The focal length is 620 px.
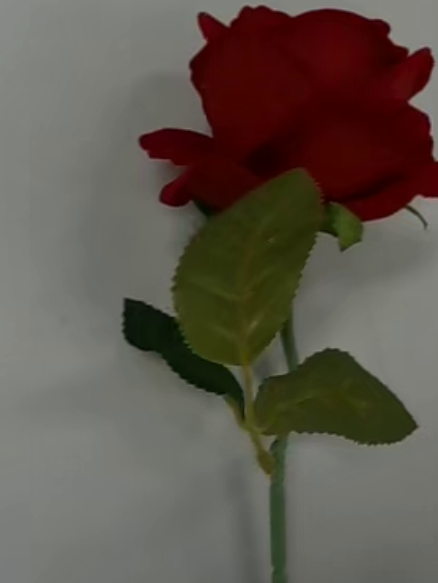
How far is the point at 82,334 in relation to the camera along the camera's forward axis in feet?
0.698

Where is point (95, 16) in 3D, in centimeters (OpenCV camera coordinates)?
(-4.5, -10.0, 21.6)

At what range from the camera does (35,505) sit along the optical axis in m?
0.208

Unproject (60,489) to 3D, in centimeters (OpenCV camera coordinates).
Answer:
(-5.3, 6.6, 21.0)

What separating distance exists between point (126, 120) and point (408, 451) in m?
0.162

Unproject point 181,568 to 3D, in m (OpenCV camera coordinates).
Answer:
(-0.013, 0.095, 0.219)

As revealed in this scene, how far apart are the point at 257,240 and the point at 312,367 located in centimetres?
4.2

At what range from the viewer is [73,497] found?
0.211 metres

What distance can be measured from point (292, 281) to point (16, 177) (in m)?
0.102

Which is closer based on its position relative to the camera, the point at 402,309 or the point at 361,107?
the point at 361,107

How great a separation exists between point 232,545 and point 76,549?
54 millimetres

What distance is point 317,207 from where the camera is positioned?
150mm

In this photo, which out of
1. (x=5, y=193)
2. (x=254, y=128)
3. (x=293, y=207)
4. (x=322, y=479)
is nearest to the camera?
(x=293, y=207)

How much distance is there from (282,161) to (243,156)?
1.2 centimetres

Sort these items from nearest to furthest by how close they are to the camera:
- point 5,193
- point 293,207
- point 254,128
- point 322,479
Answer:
point 293,207 → point 254,128 → point 5,193 → point 322,479

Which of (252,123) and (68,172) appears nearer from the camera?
(252,123)

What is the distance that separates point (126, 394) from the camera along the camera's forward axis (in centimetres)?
21.6

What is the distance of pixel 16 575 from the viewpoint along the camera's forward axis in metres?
0.206

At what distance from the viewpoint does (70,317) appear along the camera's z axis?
8.35 inches

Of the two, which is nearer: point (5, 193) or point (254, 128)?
point (254, 128)

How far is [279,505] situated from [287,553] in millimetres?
17

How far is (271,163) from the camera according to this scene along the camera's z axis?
17.0 centimetres

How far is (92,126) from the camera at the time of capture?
0.215m
